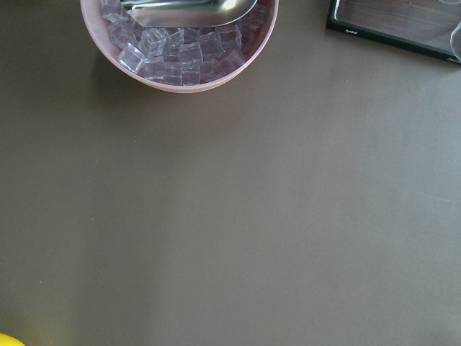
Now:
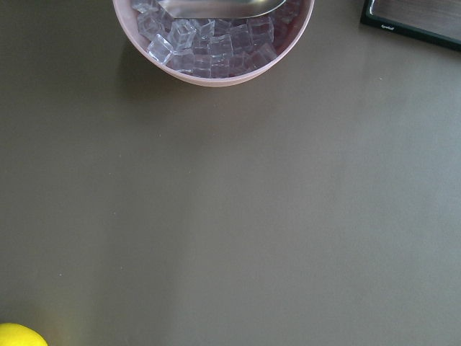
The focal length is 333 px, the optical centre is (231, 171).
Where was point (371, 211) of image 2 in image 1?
[341, 208]
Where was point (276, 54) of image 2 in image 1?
[245, 60]
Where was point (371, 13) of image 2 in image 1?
[335, 18]
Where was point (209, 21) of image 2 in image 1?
[179, 30]
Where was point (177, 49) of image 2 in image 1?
[148, 57]
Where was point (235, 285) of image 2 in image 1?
[213, 284]
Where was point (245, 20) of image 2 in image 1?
[214, 28]
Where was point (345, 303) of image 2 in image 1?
[319, 297]
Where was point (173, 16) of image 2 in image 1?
[142, 26]
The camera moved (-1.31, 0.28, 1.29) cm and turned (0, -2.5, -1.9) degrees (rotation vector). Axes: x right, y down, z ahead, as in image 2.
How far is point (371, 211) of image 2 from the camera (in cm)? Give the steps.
Same point in image 1: (341, 208)
Lens distortion: small
Corrected for the turn = (341, 208) rotated by (0, 2.5, 1.9) degrees = (356, 213)
Parallax in x = 356 - 371 = -15 px
Pixels from centre = 356 - 231 = 125 px
Depth = (focal length * move right - pixels from centre * move ahead) / parallax = (333 * (-1.31) - 125 * 1.29) / (-15) = (-436.23 - 161.25) / (-15) = -597.48 / (-15) = 39.8 cm
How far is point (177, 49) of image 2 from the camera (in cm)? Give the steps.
Same point in image 1: (148, 57)
Lens distortion: small
Corrected for the turn = (148, 57) rotated by (0, 2.5, 1.9) degrees = (167, 56)
Parallax in x = 167 - 177 = -10 px
Pixels from centre = 167 - 231 = -64 px
Depth = (focal length * move right - pixels from centre * move ahead) / parallax = (333 * (-1.31) - (-64) * 1.29) / (-10) = (-436.23 - (-82.56)) / (-10) = -353.67 / (-10) = 35.4 cm
